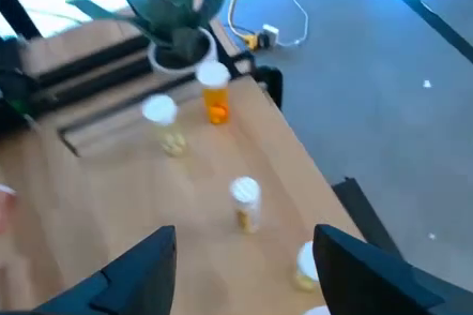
the small white bottle at [159, 108] approach depth from the jaw tips: 19 cm
fingertip-to-small white bottle at [159, 108] lateral offset: 6 cm left
